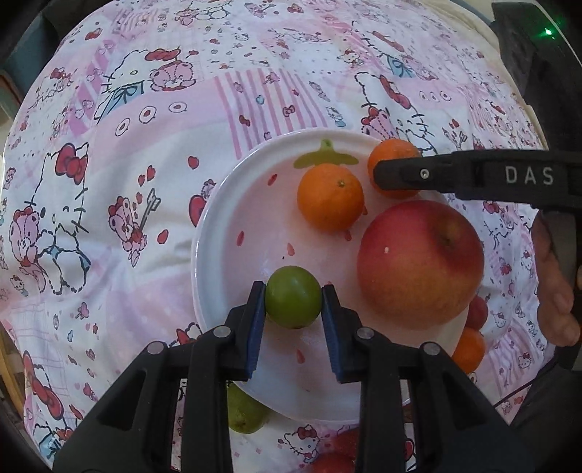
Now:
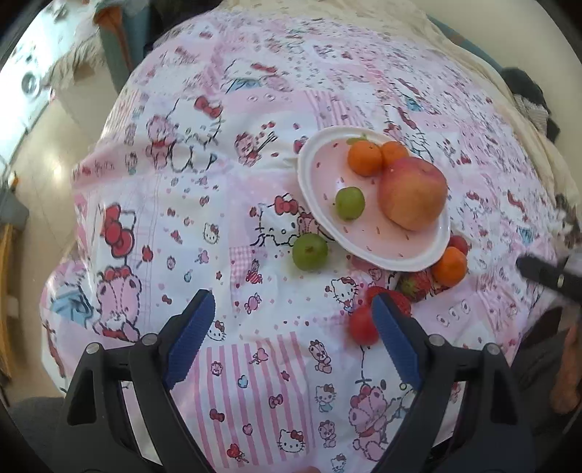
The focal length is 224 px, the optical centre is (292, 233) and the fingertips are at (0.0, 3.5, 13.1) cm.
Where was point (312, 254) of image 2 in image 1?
[245, 426]
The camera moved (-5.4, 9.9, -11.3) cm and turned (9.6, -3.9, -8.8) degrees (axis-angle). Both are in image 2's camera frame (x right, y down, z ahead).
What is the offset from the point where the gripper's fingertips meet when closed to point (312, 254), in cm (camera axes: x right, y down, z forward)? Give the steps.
In image 1: (245, 426)
Lens distortion: too large to triangulate
Depth by eye: about 18.5 cm
Right of the camera = (x - centre x) * depth / focal length = (312 - 292) * 18.5 / 224 = 1.7 cm
Down from the camera = (y - centre y) * depth / focal length = (254 - 233) * 18.5 / 224 = 1.7 cm
From the fingertips = (right, down, depth) - fingertips = (1.7, 1.7, 18.5) - (0.0, 3.5, 13.1) = (1.7, -1.8, 5.4) cm
Would the fingertips close on that exact spot? no
